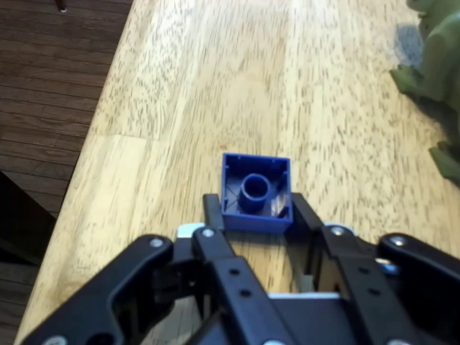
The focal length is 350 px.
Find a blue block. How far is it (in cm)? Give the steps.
Location: (256, 187)
Opposite edges: (256, 231), (258, 155)
Size in the image = √((258 − 256)² + (231 − 155)²) = 76 px
Actual size ≈ 3.5 cm
Depth = focal length × actual size ÷ size in the image = 350 × 3.5 ÷ 76 = 16.1 cm
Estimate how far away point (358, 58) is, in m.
0.210
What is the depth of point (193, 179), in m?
0.181
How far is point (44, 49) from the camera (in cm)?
144.4
